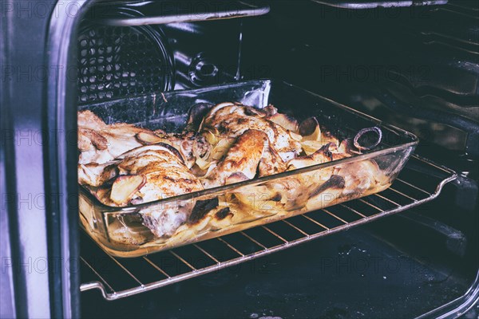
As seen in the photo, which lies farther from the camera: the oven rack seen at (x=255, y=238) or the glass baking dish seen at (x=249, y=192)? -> oven rack
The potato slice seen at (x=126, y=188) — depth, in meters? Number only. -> 0.971
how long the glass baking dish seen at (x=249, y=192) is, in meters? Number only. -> 0.376
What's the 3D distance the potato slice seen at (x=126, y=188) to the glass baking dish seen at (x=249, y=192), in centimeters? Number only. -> 12.7
